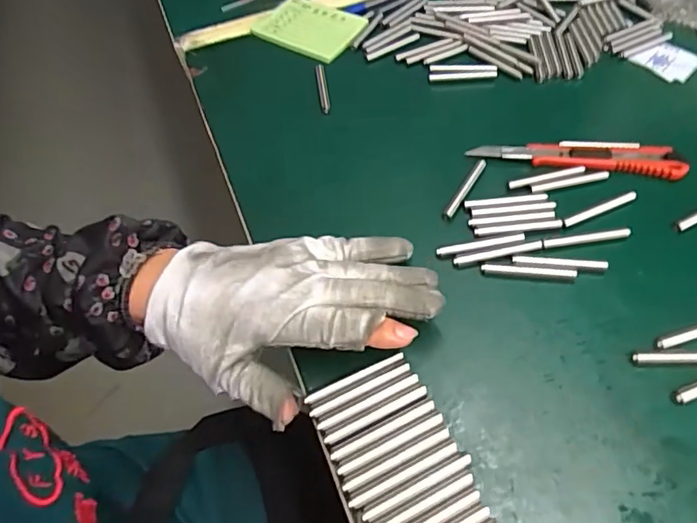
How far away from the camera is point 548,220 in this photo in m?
0.340

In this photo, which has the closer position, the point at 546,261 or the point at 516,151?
the point at 546,261

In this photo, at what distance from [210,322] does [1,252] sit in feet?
0.454

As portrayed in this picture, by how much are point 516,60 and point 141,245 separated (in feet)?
1.093

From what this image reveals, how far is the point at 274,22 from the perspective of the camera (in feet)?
1.690

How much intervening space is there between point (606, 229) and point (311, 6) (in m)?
0.373

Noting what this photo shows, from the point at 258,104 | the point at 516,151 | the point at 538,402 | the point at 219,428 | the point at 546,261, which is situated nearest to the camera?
the point at 538,402

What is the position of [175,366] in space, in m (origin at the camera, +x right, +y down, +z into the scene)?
(-0.198, 0.118, 0.650)

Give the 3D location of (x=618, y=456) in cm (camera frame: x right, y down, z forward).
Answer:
(13.7, 9.8, 26.1)

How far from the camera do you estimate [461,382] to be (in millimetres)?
291

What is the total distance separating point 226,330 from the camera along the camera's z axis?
0.285 meters

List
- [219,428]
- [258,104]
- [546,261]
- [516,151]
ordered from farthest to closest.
[258,104]
[219,428]
[516,151]
[546,261]

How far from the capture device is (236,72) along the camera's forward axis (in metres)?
0.511

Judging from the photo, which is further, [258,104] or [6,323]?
[258,104]

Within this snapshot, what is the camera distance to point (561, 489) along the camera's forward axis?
25.8 centimetres

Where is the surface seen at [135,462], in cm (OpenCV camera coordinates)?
(-16.2, 15.3, 44.5)

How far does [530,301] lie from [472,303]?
0.036m

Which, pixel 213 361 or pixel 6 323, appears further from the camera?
pixel 6 323

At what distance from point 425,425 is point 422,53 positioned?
332 millimetres

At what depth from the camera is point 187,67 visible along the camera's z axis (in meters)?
0.502

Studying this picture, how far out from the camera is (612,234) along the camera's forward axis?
12.90 inches

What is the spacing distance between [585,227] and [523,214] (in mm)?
41

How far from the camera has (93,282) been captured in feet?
1.017
